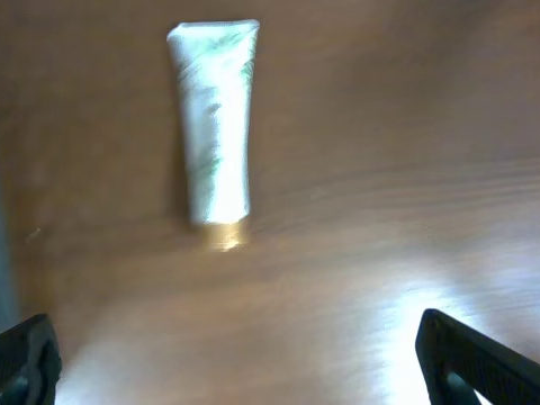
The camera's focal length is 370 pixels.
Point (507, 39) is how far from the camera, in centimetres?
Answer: Approx. 41cm
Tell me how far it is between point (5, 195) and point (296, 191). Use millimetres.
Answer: Approx. 298mm
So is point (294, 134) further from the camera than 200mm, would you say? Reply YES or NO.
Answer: YES
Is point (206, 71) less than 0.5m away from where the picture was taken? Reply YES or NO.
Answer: YES
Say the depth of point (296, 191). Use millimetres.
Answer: Approx. 391mm
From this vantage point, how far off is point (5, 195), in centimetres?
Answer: Approx. 34cm
